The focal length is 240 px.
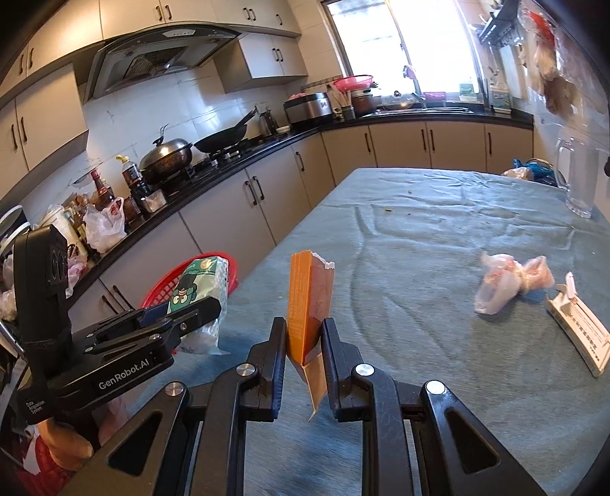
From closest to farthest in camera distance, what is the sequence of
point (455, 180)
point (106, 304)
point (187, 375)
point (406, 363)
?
point (406, 363)
point (187, 375)
point (455, 180)
point (106, 304)

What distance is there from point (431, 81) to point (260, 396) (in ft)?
6.813

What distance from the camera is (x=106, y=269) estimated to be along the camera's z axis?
0.570 m

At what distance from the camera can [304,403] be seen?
0.547 ft

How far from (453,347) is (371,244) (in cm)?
18.3

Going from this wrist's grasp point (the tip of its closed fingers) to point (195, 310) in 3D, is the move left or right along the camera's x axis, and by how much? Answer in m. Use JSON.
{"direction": "left", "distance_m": 0.077}

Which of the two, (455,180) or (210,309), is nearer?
(210,309)

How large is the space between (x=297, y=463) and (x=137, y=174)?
102.5 cm

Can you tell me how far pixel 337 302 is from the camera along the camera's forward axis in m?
0.248

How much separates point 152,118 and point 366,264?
1469mm

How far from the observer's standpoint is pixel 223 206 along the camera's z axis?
0.945 m

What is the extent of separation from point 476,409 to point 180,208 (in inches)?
37.06

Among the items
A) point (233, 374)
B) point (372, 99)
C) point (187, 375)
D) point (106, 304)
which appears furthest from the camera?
point (372, 99)

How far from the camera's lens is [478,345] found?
15.4 centimetres

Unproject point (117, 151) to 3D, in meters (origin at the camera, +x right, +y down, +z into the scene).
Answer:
(-0.999, -0.606, 0.865)

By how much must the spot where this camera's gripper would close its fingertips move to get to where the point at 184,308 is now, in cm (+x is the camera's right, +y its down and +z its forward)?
(-8.5, -0.4, 2.2)

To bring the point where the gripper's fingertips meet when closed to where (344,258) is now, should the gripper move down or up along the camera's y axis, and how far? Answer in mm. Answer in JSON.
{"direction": "up", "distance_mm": 43}

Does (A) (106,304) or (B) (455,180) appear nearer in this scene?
(B) (455,180)

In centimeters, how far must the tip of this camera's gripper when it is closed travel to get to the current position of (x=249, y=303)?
16.7

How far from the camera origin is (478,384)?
12.7 cm

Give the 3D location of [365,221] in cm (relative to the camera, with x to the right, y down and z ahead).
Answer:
(10.4, -6.8, 36.3)

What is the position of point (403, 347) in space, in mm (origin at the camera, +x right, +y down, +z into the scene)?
(91, 74, 183)

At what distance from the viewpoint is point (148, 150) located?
40.19 inches

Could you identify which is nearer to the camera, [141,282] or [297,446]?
[297,446]

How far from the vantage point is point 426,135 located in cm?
108.3

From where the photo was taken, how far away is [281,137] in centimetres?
135.2

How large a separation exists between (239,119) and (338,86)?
32.41 inches
